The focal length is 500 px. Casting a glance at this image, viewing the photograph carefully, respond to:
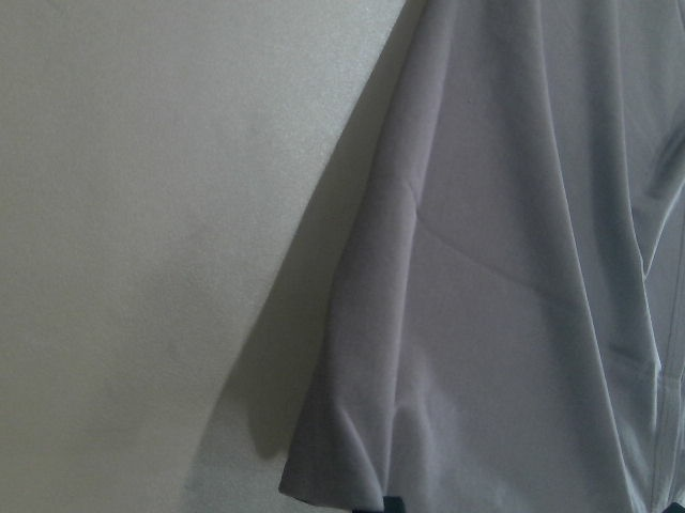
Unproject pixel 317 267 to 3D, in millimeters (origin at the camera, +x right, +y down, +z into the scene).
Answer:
(-10, 3, 191)

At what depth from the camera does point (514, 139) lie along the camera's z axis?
9.97 inches

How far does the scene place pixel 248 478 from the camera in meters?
0.173

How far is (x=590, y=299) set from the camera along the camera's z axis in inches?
11.24

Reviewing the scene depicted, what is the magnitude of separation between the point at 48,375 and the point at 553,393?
23.3 centimetres

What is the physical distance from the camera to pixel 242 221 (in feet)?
0.575

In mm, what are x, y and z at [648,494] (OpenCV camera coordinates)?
(192, 148, 311)

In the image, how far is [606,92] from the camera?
0.304m

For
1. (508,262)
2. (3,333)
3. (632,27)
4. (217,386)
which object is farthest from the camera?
(632,27)

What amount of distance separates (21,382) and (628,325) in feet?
1.028

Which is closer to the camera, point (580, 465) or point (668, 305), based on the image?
point (580, 465)

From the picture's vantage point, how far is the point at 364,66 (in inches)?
8.14

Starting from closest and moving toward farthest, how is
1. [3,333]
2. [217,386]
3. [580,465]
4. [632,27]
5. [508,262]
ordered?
[3,333]
[217,386]
[508,262]
[580,465]
[632,27]

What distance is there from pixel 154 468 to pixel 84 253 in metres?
0.070

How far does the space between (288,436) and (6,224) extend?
11.3cm

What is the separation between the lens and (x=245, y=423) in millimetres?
173

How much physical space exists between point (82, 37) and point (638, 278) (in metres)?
0.313

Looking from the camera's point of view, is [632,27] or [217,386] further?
[632,27]

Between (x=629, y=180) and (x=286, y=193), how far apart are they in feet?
0.795

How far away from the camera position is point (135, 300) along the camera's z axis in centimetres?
15.5

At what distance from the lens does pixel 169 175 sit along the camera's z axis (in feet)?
0.532

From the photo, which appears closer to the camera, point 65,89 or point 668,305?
point 65,89

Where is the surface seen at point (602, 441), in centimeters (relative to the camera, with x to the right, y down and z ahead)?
(14.9, 10.5, 28.6)
